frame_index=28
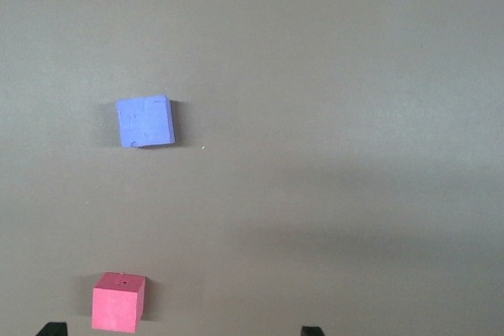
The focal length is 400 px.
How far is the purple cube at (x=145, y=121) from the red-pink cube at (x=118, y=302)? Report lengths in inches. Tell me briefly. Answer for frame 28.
Approximately 9.6 inches.
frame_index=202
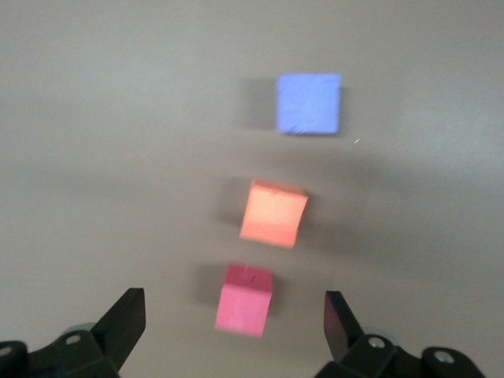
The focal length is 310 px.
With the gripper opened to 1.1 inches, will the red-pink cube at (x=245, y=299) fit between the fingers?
No
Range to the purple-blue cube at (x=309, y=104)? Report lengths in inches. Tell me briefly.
Close to 12.5 inches.
